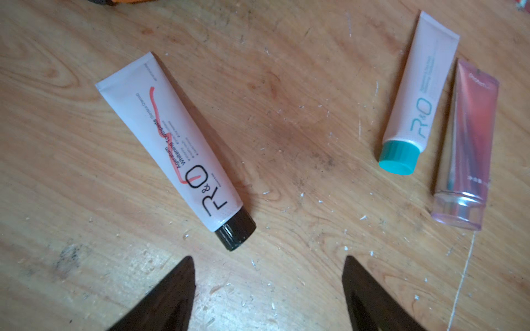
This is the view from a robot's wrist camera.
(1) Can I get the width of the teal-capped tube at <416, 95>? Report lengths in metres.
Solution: Looks like 0.039 m.
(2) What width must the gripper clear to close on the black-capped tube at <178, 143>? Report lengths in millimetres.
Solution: Around 38 mm across.
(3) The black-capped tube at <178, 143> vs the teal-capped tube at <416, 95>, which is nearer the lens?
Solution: Going with the black-capped tube.
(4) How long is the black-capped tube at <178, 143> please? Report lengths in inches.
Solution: I make the black-capped tube at <178, 143> about 6.3 in.
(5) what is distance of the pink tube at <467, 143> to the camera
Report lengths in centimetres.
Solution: It's roughly 18.0 cm from the lens.
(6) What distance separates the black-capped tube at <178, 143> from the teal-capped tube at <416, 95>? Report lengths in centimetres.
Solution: Estimated: 20.9 cm.
